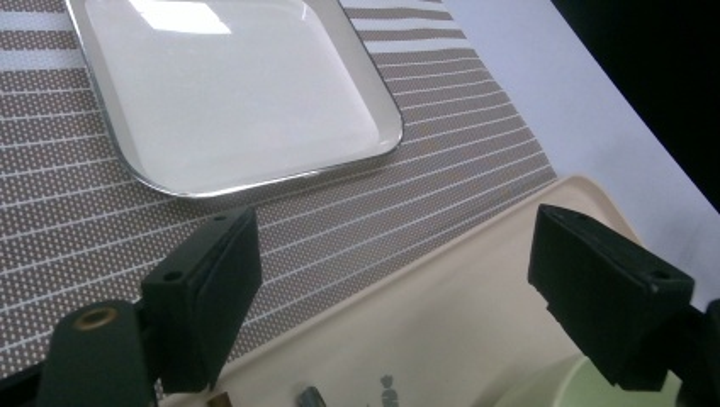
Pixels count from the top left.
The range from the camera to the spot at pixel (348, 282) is 183 mm.
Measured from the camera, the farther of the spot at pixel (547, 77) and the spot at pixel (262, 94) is the spot at pixel (547, 77).
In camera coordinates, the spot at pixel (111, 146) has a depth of 161 mm.
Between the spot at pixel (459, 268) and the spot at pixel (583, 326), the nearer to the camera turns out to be the spot at pixel (583, 326).
